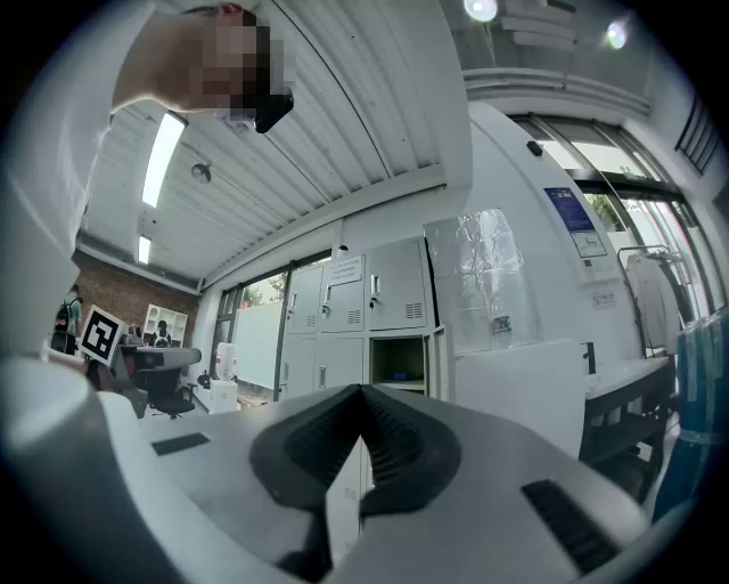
Compared with the spot at (256, 299), is the spot at (215, 300) farther from the camera?
Answer: yes
Could you figure out which of the spot at (251, 169) and the spot at (285, 253) is farther away?
Answer: the spot at (285, 253)
Quick check: how far is the spot at (215, 300) from the spot at (251, 169)?
Answer: 10.7 ft
Find the distance between the spot at (257, 269) and the camera.
Answer: 8.5 ft
